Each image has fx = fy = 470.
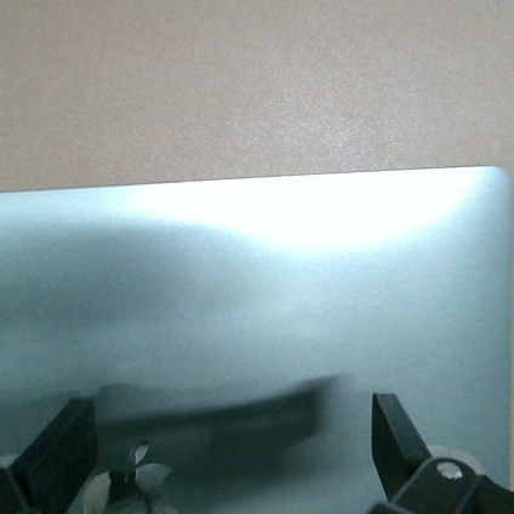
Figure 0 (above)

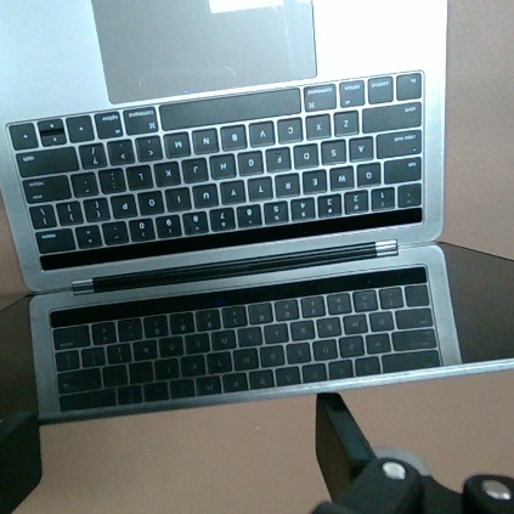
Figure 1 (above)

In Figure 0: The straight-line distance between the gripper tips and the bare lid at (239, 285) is 4.3 cm.
